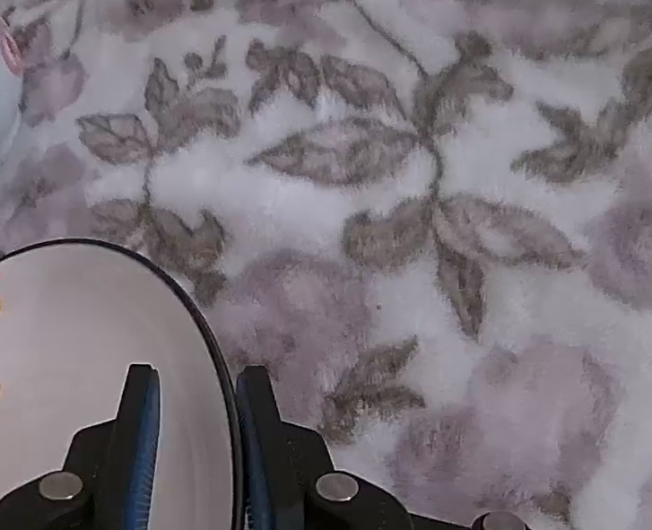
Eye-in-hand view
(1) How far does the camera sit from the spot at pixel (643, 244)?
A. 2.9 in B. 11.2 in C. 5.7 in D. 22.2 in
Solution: C.
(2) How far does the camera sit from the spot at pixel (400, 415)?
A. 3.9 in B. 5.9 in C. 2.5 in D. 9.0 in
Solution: B.
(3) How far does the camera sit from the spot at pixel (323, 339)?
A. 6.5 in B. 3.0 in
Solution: A.
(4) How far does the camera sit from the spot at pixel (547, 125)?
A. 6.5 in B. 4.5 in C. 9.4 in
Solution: A.
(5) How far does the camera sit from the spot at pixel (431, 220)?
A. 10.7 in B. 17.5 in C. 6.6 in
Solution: C.
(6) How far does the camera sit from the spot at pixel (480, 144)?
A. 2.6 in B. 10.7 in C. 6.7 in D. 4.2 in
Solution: C.
